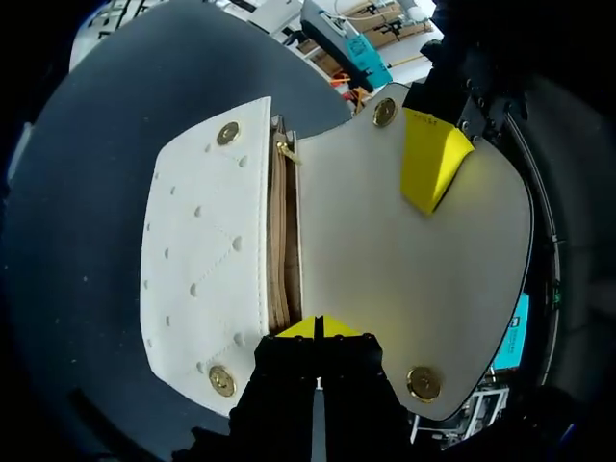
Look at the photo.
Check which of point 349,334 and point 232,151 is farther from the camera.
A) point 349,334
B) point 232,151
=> B
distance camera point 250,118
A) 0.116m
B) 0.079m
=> A
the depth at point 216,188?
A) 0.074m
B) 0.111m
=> B
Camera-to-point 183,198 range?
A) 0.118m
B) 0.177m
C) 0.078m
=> A
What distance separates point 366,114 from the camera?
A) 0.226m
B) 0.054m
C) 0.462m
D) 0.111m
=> D
